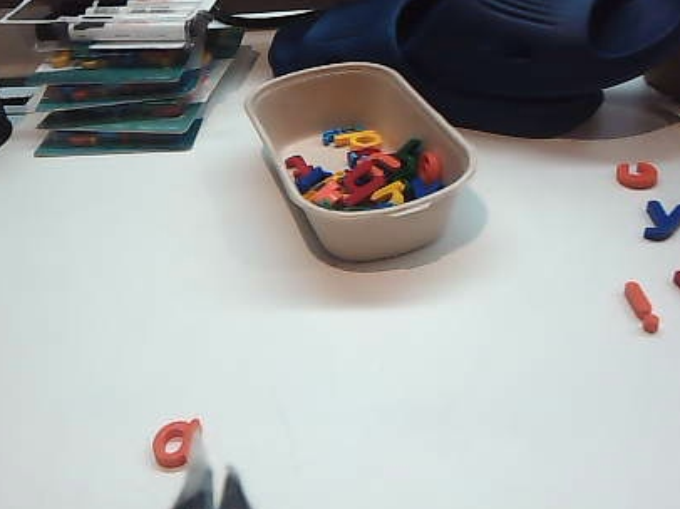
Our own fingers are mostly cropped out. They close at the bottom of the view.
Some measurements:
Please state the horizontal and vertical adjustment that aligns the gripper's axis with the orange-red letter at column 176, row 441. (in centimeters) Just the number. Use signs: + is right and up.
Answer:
(-5, -21)
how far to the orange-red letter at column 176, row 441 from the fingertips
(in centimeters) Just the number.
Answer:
28
